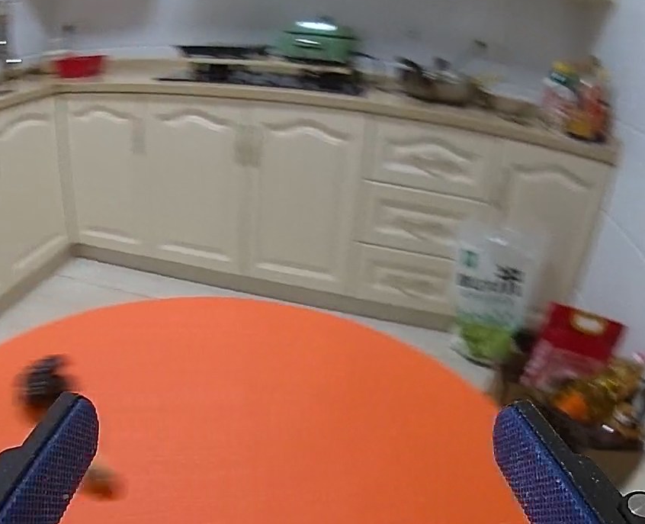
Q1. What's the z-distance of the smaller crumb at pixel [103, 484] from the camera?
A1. Roughly 27.9 cm from the viewpoint.

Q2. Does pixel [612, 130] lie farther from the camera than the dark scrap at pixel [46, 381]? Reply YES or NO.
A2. YES

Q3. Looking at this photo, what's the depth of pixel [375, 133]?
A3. 154.1 cm from the camera.

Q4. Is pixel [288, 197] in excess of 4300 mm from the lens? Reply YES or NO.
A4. NO

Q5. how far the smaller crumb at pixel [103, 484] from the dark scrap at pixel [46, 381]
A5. About 12.5 cm, straight-line.

